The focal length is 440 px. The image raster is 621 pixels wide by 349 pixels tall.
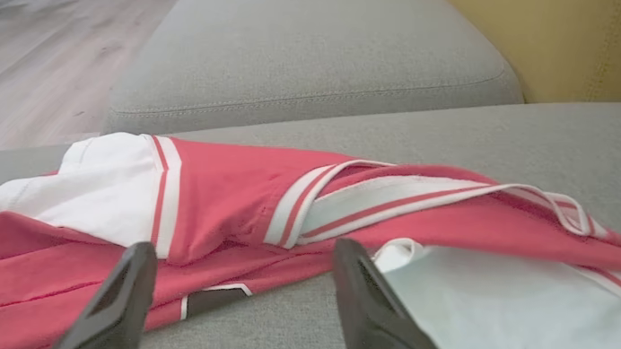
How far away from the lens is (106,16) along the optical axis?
8.071 ft

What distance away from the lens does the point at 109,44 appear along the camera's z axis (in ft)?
6.56

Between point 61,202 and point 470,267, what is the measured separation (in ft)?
0.76

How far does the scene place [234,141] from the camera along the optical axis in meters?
0.40

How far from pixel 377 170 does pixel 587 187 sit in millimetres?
153

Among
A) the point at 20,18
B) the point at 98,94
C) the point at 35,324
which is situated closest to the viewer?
the point at 35,324

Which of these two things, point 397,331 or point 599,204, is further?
point 599,204

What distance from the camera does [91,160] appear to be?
30.1 cm

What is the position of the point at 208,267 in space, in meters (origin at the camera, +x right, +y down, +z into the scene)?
(-0.054, 0.049, 0.226)

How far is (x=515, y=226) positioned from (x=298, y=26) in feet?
1.74

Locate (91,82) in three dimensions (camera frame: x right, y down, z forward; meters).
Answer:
(-0.829, -0.358, 1.615)

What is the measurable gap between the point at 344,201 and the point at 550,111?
0.927 ft

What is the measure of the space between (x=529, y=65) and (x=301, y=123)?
1.193 feet

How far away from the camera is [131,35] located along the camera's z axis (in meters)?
2.07

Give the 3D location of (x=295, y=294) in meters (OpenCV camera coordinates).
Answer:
(-0.008, 0.063, 0.228)

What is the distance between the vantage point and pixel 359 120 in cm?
42.4

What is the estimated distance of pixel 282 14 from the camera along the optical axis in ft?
2.39

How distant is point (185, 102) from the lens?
563mm

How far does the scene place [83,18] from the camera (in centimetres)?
248.2

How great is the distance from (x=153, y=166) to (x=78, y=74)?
1.66 meters

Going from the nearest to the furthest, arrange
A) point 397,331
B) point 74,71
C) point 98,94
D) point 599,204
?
point 397,331 < point 599,204 < point 98,94 < point 74,71

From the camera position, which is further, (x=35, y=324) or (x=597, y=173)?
(x=597, y=173)
